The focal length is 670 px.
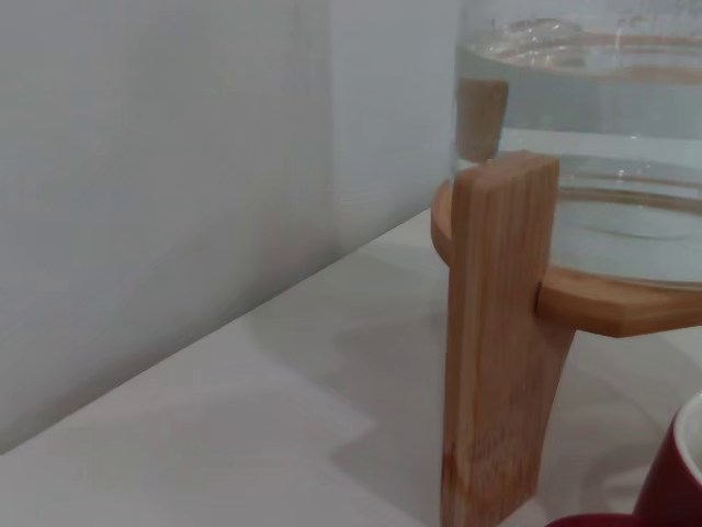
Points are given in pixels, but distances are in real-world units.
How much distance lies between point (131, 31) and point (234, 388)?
176 millimetres

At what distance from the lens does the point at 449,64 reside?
518mm

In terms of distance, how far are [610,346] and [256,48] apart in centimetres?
25.0

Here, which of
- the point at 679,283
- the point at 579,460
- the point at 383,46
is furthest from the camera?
the point at 383,46

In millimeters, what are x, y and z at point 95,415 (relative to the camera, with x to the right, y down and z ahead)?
(-119, 72, 324)

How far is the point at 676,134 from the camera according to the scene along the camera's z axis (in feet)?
0.66

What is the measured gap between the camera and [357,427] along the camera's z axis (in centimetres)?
31.1

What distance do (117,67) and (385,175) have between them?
0.23 m

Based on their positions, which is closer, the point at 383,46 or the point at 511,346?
the point at 511,346

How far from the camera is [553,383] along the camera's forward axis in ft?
0.81

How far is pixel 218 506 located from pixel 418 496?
81 mm

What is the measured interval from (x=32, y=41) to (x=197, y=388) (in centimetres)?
17.5

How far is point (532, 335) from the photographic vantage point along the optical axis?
225 mm

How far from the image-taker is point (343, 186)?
460mm

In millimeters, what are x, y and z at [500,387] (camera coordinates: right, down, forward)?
(53, 41, 225)

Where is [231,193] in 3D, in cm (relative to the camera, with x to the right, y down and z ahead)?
(-6.4, -4.1, 38.1)

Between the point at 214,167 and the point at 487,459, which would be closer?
the point at 487,459

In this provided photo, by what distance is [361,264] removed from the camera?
0.46 m

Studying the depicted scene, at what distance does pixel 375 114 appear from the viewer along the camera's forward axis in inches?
18.23

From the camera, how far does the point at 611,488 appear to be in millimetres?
275

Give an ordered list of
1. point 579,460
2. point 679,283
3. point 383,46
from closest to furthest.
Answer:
point 679,283 < point 579,460 < point 383,46

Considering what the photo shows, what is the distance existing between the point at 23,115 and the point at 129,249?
3.35 inches
